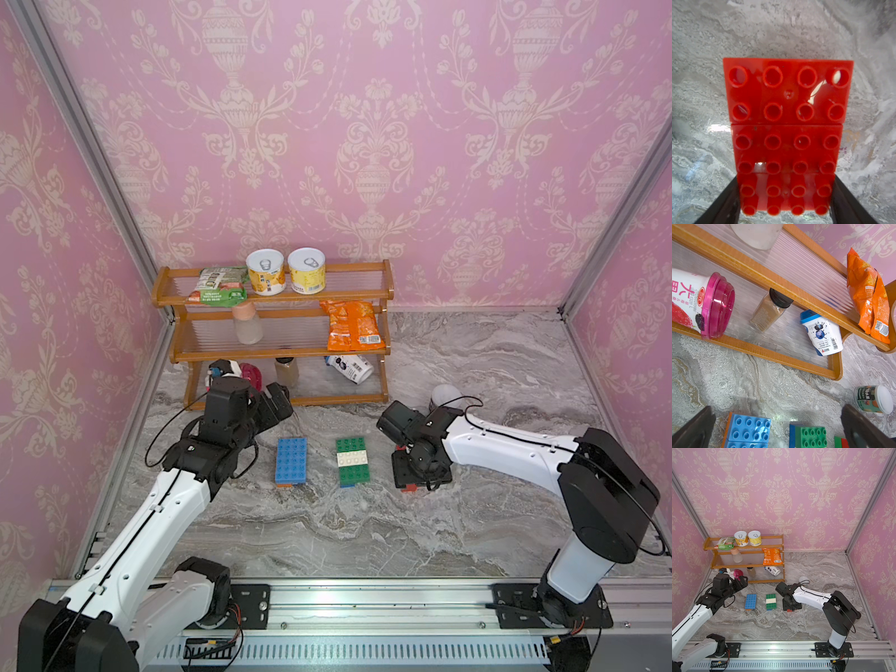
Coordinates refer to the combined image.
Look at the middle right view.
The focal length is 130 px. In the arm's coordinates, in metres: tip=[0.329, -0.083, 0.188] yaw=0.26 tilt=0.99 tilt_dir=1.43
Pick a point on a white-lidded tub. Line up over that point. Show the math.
White-lidded tub: pixel (874, 399)
Where the gripper would land: (727, 403)
Gap right in the image ≈ 0.366 m
Gap up in the image ≈ 0.002 m
Image right, in the arm's axes = (cos(yaw), sin(yaw)) = (cos(0.26), sin(0.26)) = (0.966, 0.257)
Image up, in the arm's axes = (-sin(yaw), cos(yaw)) = (-0.257, 0.966)
Move = gap right × image right + gap up × image up = 0.366 × (0.966, 0.257) + 0.002 × (-0.257, 0.966) = (0.353, 0.096) m
Target = tip + move = (0.329, -0.083) + (0.353, 0.096) = (0.682, 0.013) m
Length of the move = √(0.353² + 0.096²) = 0.366 m
Already lined up (within 0.02 m)? 0.366 ≥ 0.02, so no
